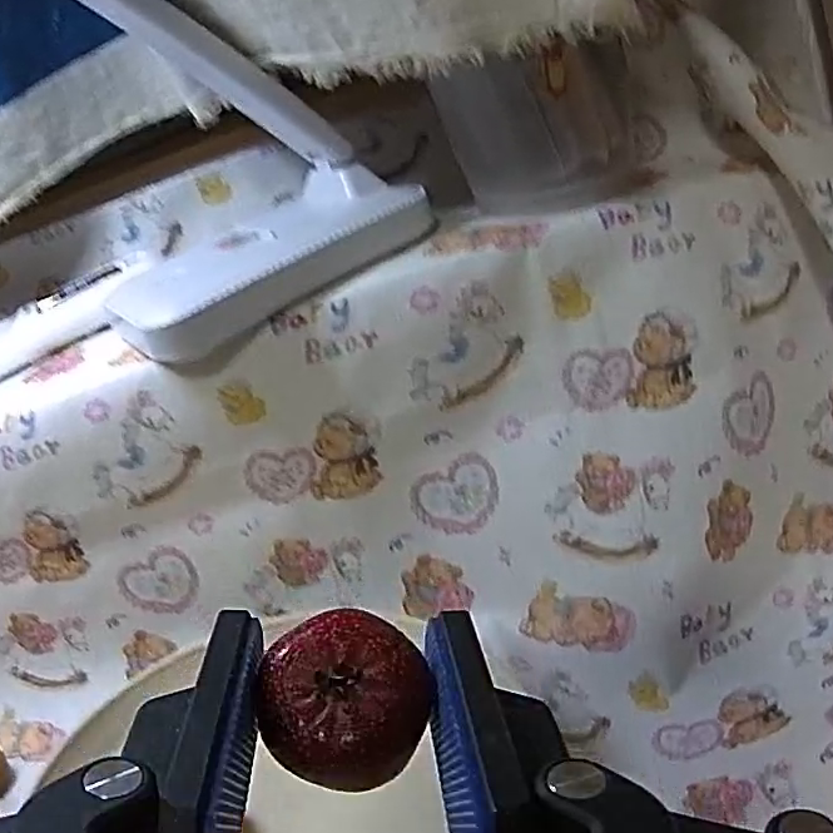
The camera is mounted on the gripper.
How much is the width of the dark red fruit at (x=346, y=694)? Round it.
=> I'd put it at 1 in.
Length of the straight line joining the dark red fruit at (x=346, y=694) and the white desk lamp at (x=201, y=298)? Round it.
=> About 7 in, straight-line.
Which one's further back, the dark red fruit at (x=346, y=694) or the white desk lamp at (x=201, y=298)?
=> The white desk lamp, it's more distant.
